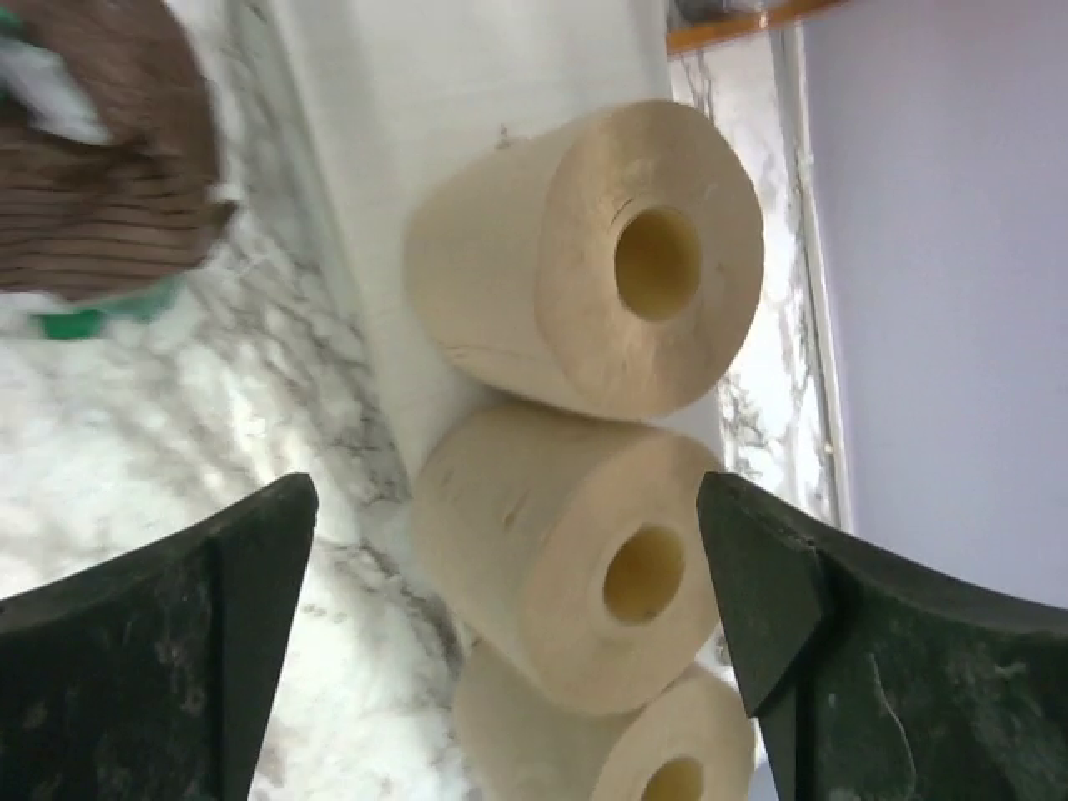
To keep the marble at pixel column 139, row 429 from colliding with the tan roll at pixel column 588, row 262, which sideways direction in the image should it not be moved, right or left?
(1) right (2) left
Answer: 1
Along the image's horizontal, which way should someone push the tan roll to move it toward the marble, right or left?
(1) right (2) left
Answer: 2
Turn the image a quarter turn anticlockwise: which of the tan roll or the marble is then nearer the right-hand edge?
(1) the marble (2) the tan roll
Answer: 1
